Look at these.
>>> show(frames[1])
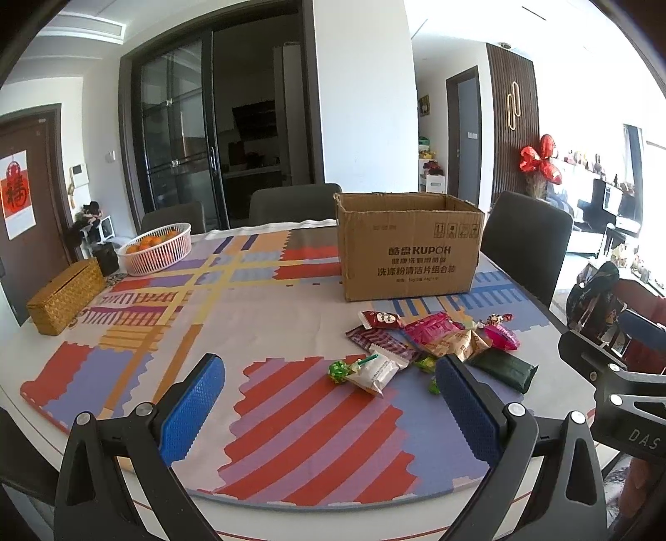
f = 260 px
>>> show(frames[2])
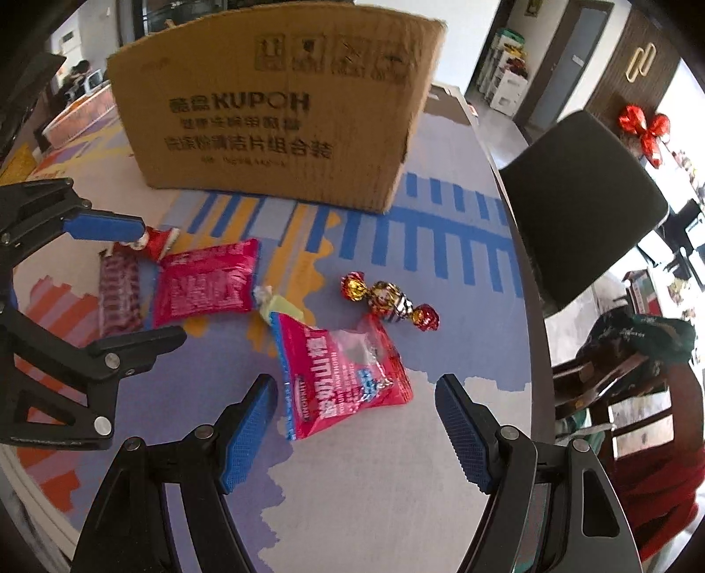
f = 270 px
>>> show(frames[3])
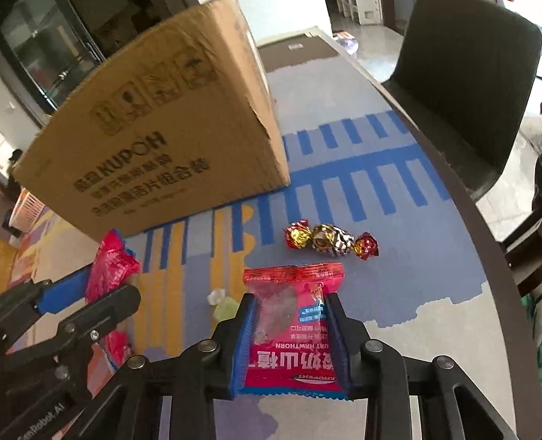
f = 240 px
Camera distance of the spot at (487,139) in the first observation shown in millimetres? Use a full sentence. The spot at (487,139) in the first observation shown lies at roughly 2028 millimetres from the camera.
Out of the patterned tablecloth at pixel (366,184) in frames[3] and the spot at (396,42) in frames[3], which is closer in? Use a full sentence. Checking the patterned tablecloth at pixel (366,184) in frames[3] against the spot at (396,42) in frames[3], the one with less depth is the patterned tablecloth at pixel (366,184) in frames[3].
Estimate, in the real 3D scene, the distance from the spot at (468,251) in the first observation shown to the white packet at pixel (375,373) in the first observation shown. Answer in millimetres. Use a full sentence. The direct distance between the spot at (468,251) in the first observation shown and the white packet at pixel (375,373) in the first observation shown works out to 260 millimetres.
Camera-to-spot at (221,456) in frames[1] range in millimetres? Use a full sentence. The distance between the lens and the spot at (221,456) in frames[1] is 195 millimetres.
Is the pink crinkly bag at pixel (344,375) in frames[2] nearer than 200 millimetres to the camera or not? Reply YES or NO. YES
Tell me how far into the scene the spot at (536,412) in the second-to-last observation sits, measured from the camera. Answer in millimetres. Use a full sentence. Relative to the camera, the spot at (536,412) in the second-to-last observation sits at a depth of 152 millimetres.
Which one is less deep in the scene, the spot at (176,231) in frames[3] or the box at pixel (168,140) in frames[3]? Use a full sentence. The spot at (176,231) in frames[3] and the box at pixel (168,140) in frames[3] differ in depth, and the closer of them is the box at pixel (168,140) in frames[3].
